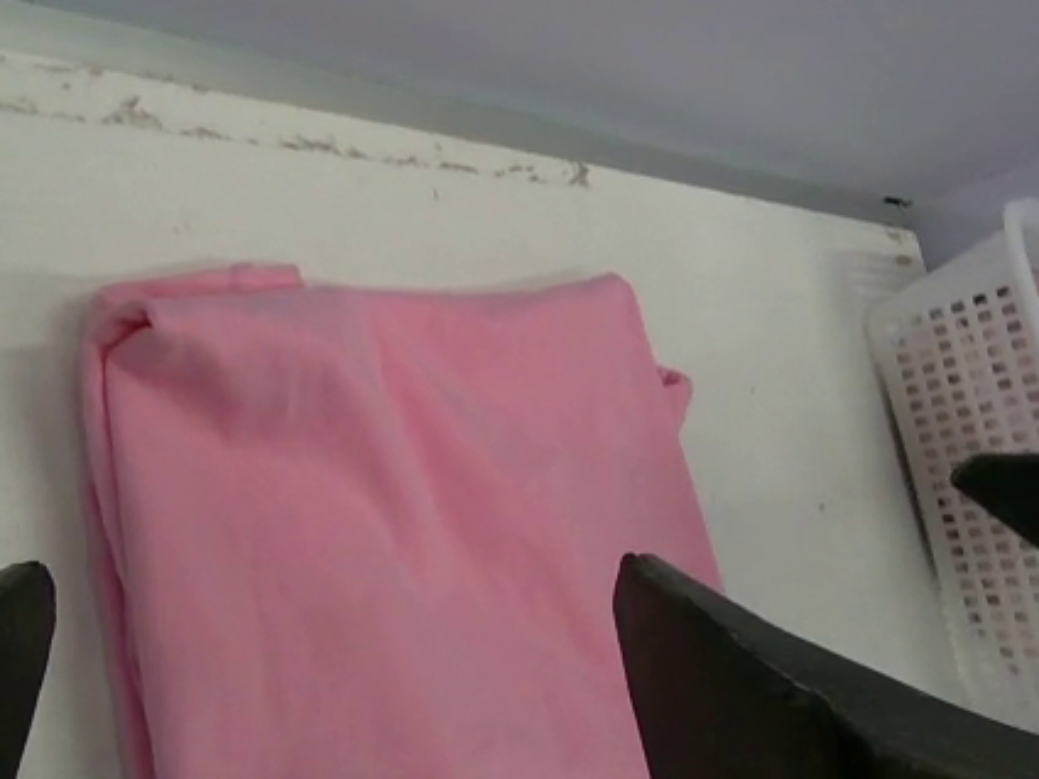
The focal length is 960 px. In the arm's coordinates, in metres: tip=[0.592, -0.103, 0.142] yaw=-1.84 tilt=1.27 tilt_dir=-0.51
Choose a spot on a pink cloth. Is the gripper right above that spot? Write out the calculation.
Pink cloth: pixel (368, 503)
Spot straight below the gripper: (50, 639)
Error right in the image ≈ 0.099 m
Error up in the image ≈ 0.051 m
Image right, in the arm's axes = (cos(yaw), sin(yaw)) = (cos(-1.84), sin(-1.84)) = (-0.266, -0.964)
Image up, in the arm's axes = (-sin(yaw), cos(yaw)) = (0.964, -0.266)
Move = error right × image right + error up × image up = 0.099 × (-0.266, -0.964) + 0.051 × (0.964, -0.266) = (0.023, -0.109) m
New position = tip + move = (0.592, -0.103) + (0.023, -0.109) = (0.615, -0.212) m
Distance to move = √(0.023² + (-0.109)²) = 0.111 m
Lined up (within 0.02 m)? 0.111 ≥ 0.02, so no
